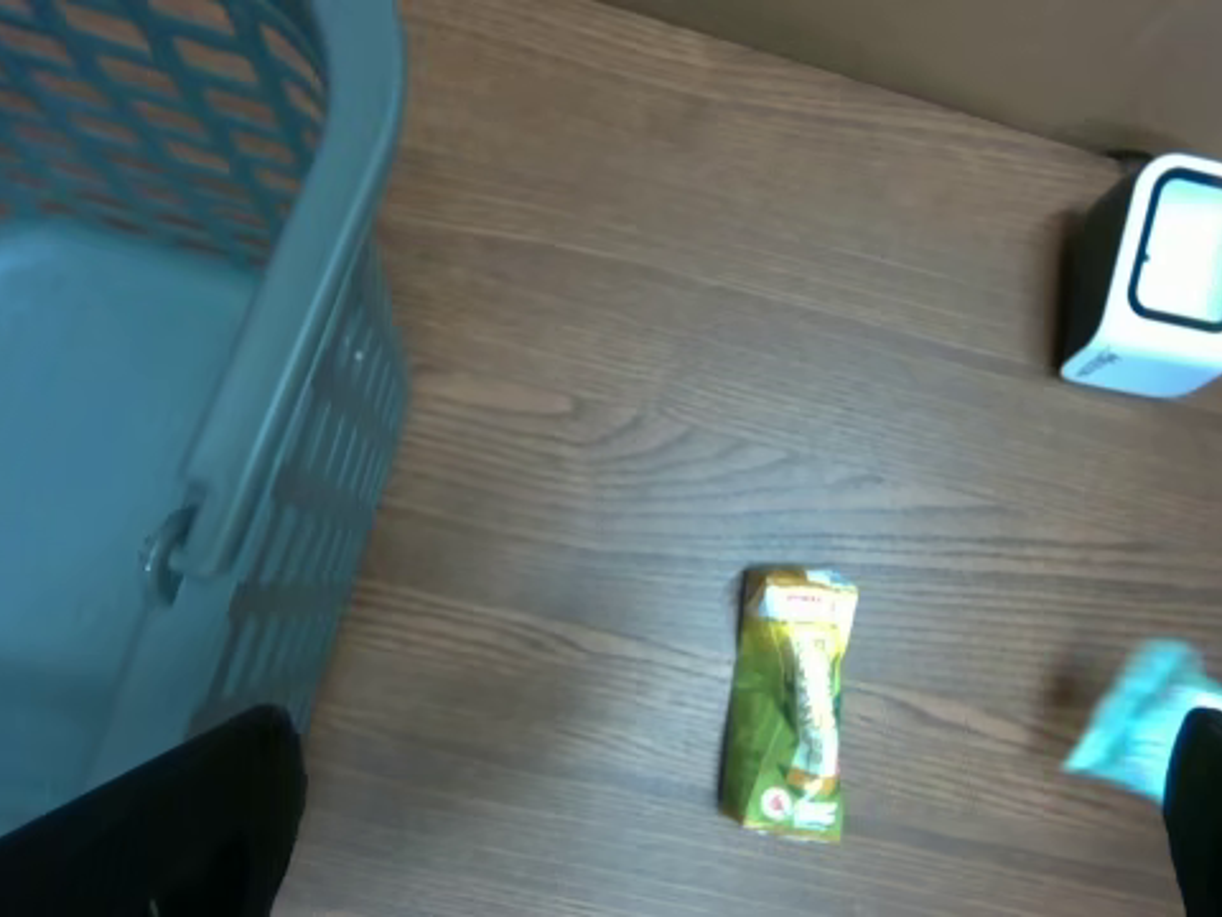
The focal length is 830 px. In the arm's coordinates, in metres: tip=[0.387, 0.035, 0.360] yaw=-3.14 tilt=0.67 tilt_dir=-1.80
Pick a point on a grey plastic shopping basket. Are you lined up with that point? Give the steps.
Grey plastic shopping basket: at (154, 373)
Going straight down, the gripper lands at: (592, 650)
Offset right in the picture ≈ -0.232 m
Offset up in the picture ≈ 0.137 m
Picture right, in the arm's axes = (cos(yaw), sin(yaw)) = (cos(-3.14), sin(-3.14)) = (-1.000, -0.002)
Picture up, in the arm's axes = (-sin(yaw), cos(yaw)) = (0.002, -1.000)
Move = offset right × picture right + offset up × picture up = -0.232 × (-1.000, -0.002) + 0.137 × (0.002, -1.000) = (0.232, -0.137) m
Target = tip + move = (0.387, 0.035) + (0.232, -0.137) = (0.619, -0.102) m
Length of the move = √(0.232² + (-0.137)²) = 0.269 m
Lined up (within 0.02 m)? 0.269 ≥ 0.02, so no
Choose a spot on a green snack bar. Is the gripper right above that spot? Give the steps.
Green snack bar: at (782, 742)
Going straight down, the gripper lands at: (592, 650)
Offset right in the picture ≈ 0.096 m
Offset up in the picture ≈ -0.044 m
Picture right, in the arm's axes = (cos(yaw), sin(yaw)) = (cos(-3.14), sin(-3.14)) = (-1.000, -0.002)
Picture up, in the arm's axes = (-sin(yaw), cos(yaw)) = (0.002, -1.000)
Move = offset right × picture right + offset up × picture up = 0.096 × (-1.000, -0.002) + (-0.044) × (0.002, -1.000) = (-0.096, 0.044) m
Target = tip + move = (0.387, 0.035) + (-0.096, 0.044) = (0.291, 0.079) m
Length of the move = √((-0.096)² + 0.044²) = 0.106 m
Lined up (within 0.02 m)? 0.106 ≥ 0.02, so no
